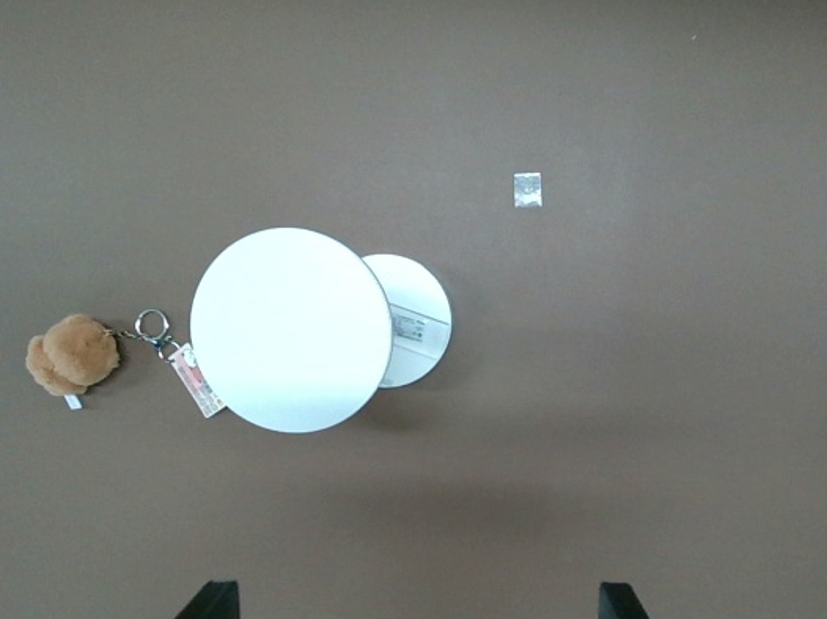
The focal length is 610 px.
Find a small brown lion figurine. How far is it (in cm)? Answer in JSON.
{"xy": [74, 355], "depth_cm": 53.4}
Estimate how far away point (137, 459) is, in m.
0.59
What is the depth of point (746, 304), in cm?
55.5
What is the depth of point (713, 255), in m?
0.55
